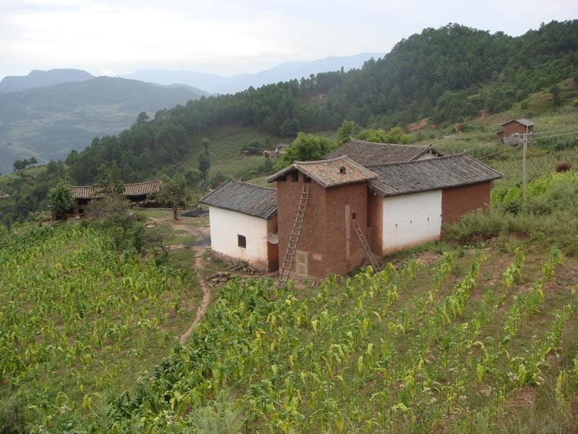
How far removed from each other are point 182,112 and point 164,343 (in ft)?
216

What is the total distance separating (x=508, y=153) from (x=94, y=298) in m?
31.4

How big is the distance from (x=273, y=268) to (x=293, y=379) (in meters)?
9.90

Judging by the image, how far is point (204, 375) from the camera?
10617 millimetres

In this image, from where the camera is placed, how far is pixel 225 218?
20.9 metres

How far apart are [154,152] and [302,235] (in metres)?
53.5

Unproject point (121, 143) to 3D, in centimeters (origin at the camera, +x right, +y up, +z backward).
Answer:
(-2162, 948, -6525)

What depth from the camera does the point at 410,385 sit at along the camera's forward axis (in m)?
7.99

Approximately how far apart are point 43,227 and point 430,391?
30.3 metres

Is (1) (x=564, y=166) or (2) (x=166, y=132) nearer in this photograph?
(1) (x=564, y=166)

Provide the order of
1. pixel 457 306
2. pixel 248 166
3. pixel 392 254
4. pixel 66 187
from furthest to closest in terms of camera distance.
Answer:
pixel 248 166 → pixel 66 187 → pixel 392 254 → pixel 457 306

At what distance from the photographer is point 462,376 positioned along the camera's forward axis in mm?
8461

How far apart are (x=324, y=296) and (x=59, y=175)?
52.2 metres

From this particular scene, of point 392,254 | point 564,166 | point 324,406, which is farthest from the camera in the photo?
point 564,166

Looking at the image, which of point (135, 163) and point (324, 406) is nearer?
point (324, 406)

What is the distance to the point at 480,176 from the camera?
65.2 feet

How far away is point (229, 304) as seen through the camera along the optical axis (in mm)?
15070

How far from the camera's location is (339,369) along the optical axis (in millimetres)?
9828

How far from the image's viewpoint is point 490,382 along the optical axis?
8500 mm

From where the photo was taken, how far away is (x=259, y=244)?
63.4 feet

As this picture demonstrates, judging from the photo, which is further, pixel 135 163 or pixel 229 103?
pixel 229 103

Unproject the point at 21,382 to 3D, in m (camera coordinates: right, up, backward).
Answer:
(-6.58, -4.06, -12.41)

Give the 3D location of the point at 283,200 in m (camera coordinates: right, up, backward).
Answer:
(-0.19, 0.56, -17.36)
